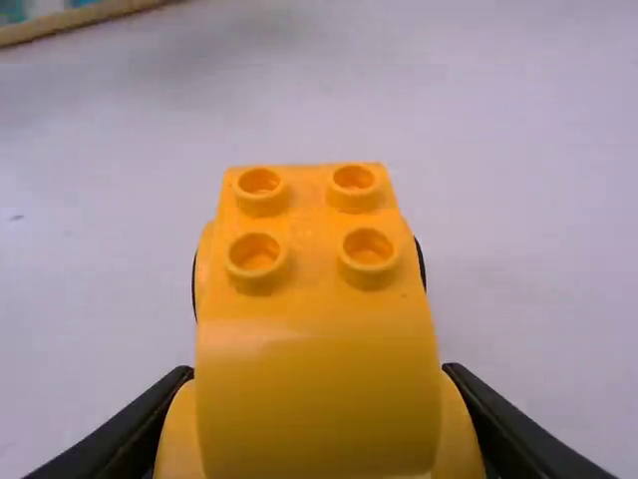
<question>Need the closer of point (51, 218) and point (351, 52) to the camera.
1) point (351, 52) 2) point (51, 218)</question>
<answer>2</answer>
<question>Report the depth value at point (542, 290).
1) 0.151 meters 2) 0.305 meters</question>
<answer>1</answer>
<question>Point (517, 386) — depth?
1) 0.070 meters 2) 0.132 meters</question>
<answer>2</answer>
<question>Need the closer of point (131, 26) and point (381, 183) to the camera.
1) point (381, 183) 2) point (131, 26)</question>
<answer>1</answer>
